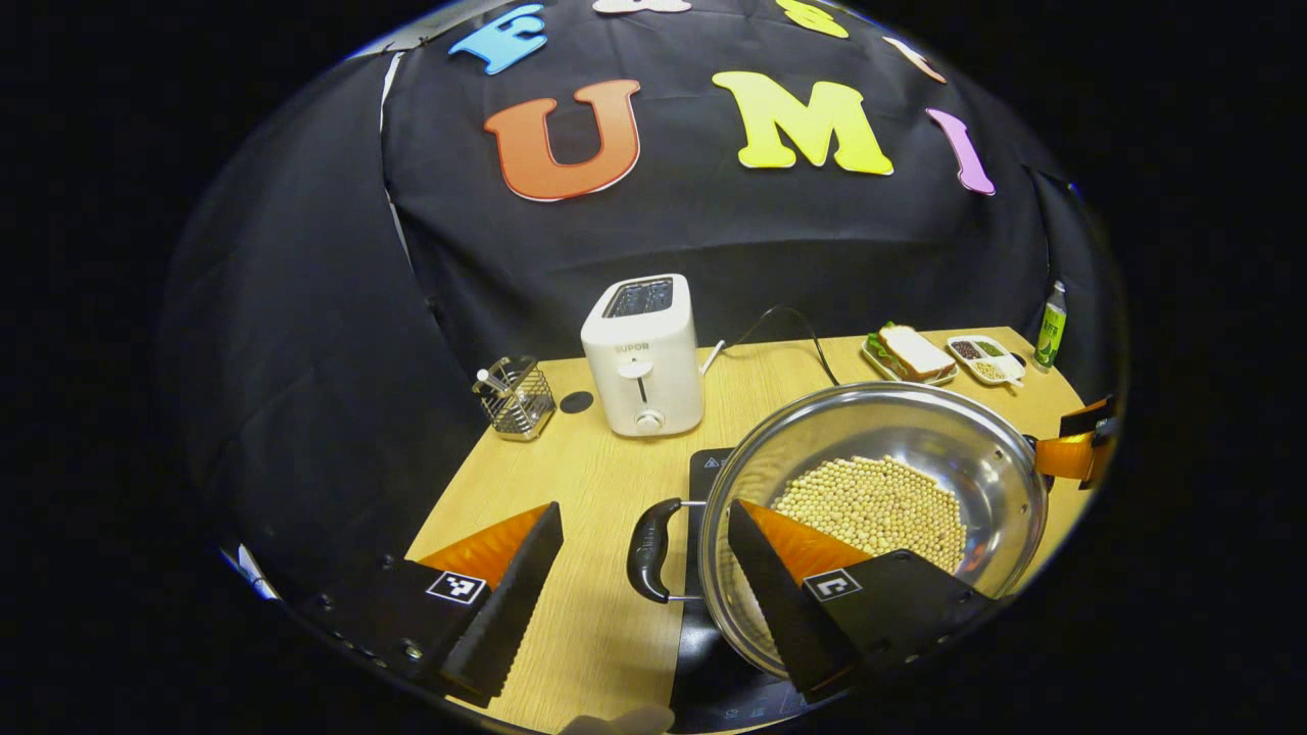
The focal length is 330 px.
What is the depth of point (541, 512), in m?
0.13
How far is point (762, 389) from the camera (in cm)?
43.7
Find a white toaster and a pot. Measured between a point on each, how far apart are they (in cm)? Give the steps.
White toaster: pixel (637, 330), depth: about 31.2 cm
Pot: pixel (914, 422), depth: about 21.0 cm
Offset across the image: about 25.8 cm
Depth offset = 31.2 - 21.0 = 10.2 cm
Distance = sqrt(offset across the image^2 + depth offset^2) = sqrt(25.8^2 + 10.2^2) = 27.7 cm
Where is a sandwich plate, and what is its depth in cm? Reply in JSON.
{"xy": [873, 358], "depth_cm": 42.8}
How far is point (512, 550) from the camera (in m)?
0.10
